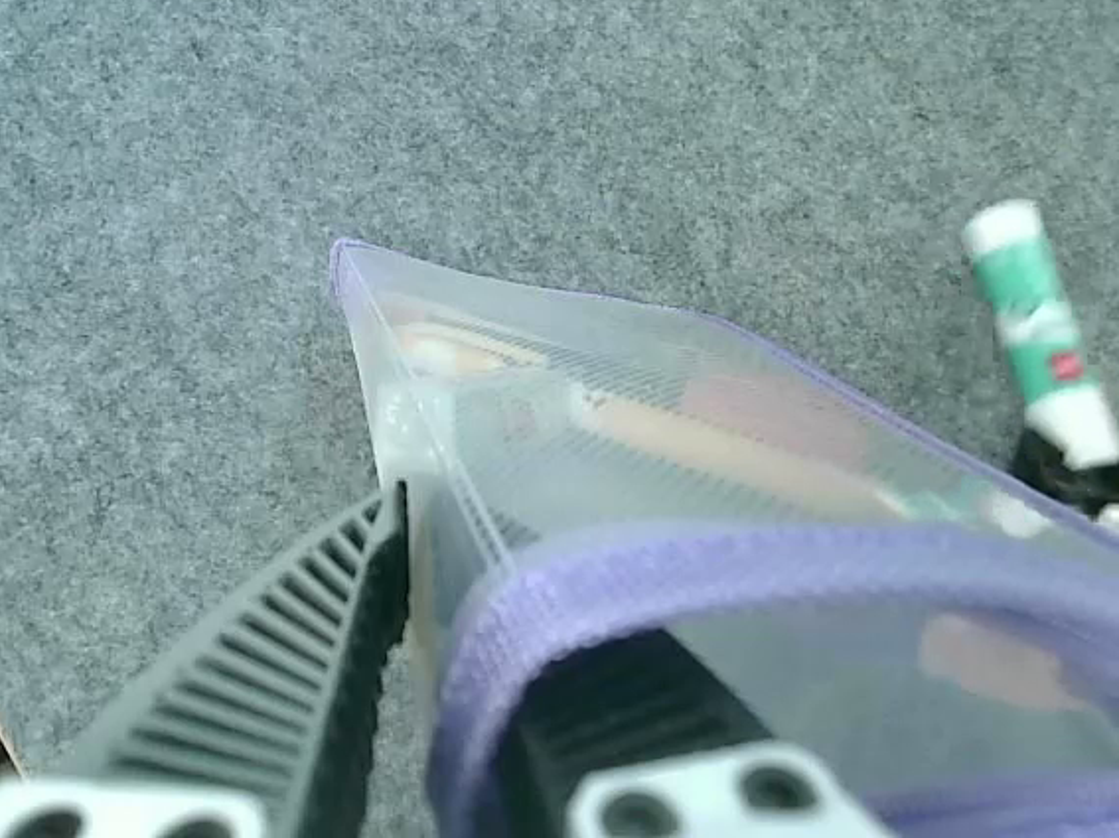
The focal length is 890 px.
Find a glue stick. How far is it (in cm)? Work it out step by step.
Position in the image: (1041, 330)
Opposite edges: (992, 207), (1087, 468)
Apparent span = √((1087 - 992)² + (468 - 207)²) = 278 px
Actual span ≈ 8.7 cm
Distance = focal length × actual span / apparent span = 890 × 8.7 / 278 = 27.9 cm
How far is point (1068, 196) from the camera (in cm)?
31.5
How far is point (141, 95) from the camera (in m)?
0.302
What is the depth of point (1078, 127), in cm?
32.0
